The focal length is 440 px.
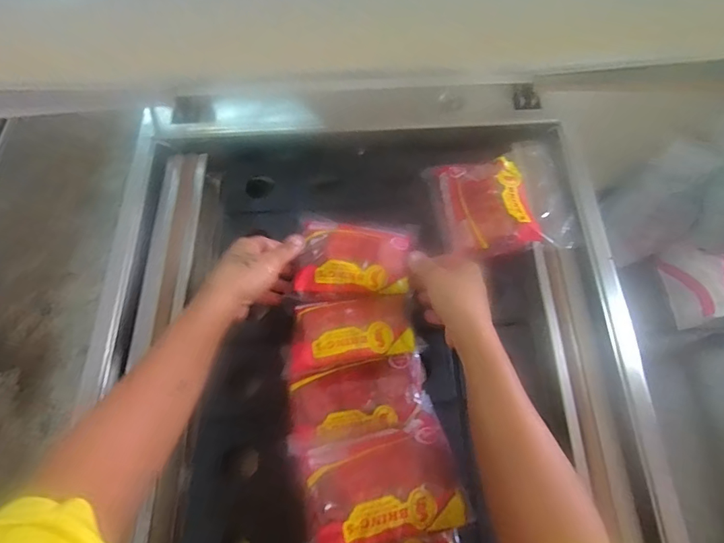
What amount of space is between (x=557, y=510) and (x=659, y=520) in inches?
6.48

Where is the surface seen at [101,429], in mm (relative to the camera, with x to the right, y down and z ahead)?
(-186, 114, 334)

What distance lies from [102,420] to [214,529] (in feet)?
0.601

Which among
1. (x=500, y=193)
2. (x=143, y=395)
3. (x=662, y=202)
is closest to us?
(x=143, y=395)

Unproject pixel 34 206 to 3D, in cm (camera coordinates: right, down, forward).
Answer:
(-111.9, -22.4, 161.6)

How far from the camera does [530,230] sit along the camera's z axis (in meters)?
0.489

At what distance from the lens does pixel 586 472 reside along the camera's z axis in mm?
419

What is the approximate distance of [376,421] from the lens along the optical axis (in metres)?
0.431

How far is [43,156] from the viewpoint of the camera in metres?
1.610

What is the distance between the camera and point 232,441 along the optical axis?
0.476m

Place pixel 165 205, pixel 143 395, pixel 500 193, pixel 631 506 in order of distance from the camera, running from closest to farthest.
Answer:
1. pixel 143 395
2. pixel 631 506
3. pixel 500 193
4. pixel 165 205

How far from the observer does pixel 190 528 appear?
1.490 feet

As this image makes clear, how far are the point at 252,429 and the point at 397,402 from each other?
161mm

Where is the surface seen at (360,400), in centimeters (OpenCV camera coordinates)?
(0.0, 12.6, 43.5)

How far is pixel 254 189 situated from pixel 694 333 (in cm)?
127.4

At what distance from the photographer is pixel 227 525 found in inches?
17.43

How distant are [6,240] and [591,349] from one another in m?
1.796

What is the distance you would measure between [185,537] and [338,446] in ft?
0.616

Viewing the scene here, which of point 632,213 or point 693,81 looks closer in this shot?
point 693,81

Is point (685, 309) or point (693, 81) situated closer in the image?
point (693, 81)

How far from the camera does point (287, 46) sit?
566 millimetres

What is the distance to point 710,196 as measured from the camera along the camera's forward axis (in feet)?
3.317

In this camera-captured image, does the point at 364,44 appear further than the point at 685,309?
No
